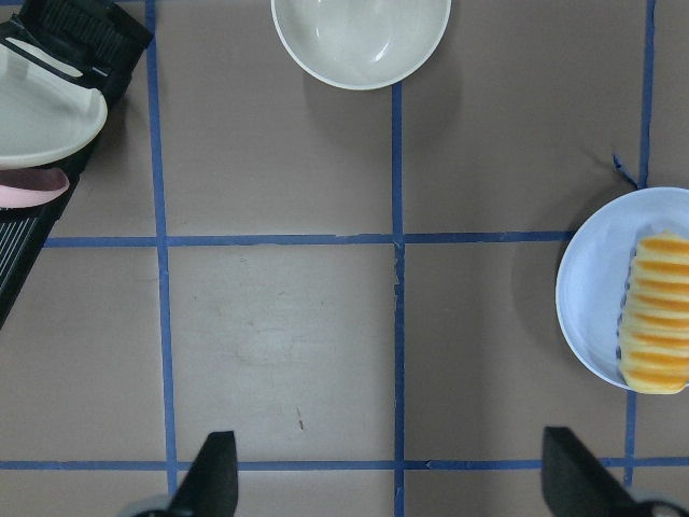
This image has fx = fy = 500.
The bread at pixel (657,312) is how far from the camera (centimeters)?
46.4
Tell me the distance from the camera to the surface at (433,196). Give it in centimeters.
49.6
Between the bread at pixel (657,312) and the surface at (264,448), how far is it (centimeters)?
40.9
Range to the surface at (367,316) (centimeters)?
51.0
At what distance from the camera does the surface at (264,448) appear (centimeters)?
52.5
Tell me the distance from the viewpoint to the surface at (472,147). Give it in centimeters.
49.1
